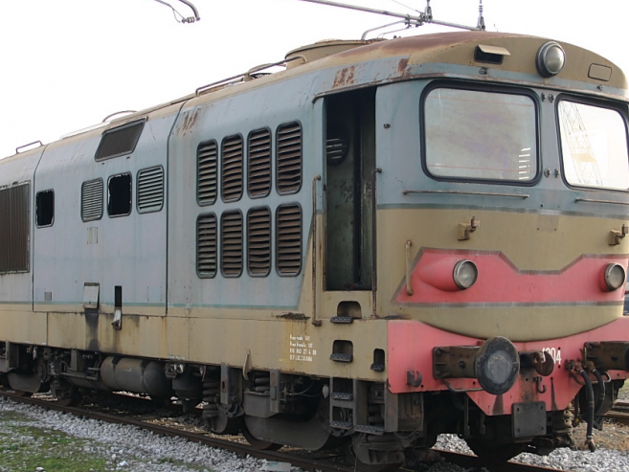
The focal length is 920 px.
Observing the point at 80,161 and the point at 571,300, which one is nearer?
the point at 571,300

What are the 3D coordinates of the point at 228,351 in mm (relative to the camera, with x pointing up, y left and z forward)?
(-1160, 863, 9148)

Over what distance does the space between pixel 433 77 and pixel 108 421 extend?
274 inches

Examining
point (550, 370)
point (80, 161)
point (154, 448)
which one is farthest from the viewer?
point (80, 161)

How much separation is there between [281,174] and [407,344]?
2.20 m

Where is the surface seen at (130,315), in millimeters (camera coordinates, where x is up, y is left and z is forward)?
(-950, 2198, 10916)

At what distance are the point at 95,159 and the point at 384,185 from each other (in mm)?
5599

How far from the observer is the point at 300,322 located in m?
8.18

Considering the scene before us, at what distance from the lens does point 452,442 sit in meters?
10.1

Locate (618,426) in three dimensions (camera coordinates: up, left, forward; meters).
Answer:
(-2.29, -3.66, 11.02)

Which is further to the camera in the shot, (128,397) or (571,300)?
(128,397)

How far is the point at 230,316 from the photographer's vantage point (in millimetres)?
9192

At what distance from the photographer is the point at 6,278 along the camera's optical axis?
14.4 metres

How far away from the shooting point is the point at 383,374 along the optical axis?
23.6ft

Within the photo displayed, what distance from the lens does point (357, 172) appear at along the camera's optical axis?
323 inches

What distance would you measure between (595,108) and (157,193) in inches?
192

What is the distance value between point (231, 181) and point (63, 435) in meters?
3.96

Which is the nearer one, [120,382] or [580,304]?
[580,304]

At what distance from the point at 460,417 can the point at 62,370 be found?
22.9ft

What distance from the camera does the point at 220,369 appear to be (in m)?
9.50

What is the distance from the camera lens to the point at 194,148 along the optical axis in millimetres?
9858

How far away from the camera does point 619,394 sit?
1449 centimetres

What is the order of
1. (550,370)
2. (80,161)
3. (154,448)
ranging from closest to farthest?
(550,370) < (154,448) < (80,161)
